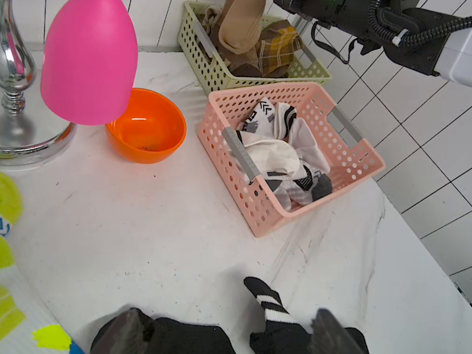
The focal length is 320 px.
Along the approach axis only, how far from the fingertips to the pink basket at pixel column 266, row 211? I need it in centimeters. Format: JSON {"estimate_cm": 27.8}
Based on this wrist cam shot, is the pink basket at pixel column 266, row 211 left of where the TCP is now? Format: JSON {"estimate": false}
